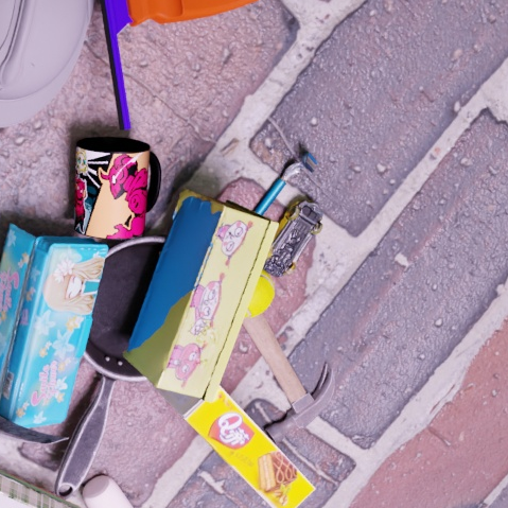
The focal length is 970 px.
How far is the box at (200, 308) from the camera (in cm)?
112.1
